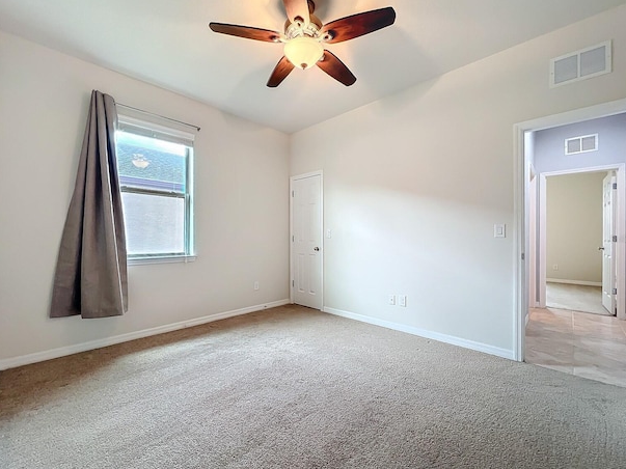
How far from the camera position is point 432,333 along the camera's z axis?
312 centimetres

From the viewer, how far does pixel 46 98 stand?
8.77 ft

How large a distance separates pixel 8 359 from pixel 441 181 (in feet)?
14.0

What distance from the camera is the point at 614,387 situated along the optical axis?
208 cm

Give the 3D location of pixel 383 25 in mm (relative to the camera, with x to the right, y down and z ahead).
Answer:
(456, -1345, 1882)

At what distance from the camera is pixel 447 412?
70.2 inches

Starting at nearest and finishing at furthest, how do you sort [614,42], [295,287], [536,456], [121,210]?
1. [536,456]
2. [614,42]
3. [121,210]
4. [295,287]

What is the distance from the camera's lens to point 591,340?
3025 mm

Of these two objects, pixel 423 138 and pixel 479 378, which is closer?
pixel 479 378

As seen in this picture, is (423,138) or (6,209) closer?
(6,209)

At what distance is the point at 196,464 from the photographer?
139cm

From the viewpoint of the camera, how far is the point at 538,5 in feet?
6.93

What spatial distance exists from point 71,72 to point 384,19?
2880 millimetres

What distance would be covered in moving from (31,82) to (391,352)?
4.05 m

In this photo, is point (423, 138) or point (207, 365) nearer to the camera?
point (207, 365)

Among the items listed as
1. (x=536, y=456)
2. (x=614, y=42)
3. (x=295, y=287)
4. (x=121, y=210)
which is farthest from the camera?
(x=295, y=287)

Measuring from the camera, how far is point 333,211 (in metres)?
4.15

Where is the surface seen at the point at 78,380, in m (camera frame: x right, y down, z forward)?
(-1.79, 1.12, 2.24)

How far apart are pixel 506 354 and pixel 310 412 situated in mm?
1957

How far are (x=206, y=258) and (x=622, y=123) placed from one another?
5.75 metres

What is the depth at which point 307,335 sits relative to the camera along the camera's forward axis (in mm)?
3216

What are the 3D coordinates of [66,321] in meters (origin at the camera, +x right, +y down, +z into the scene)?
(-2.30, 0.81, 2.75)

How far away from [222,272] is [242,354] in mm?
1448
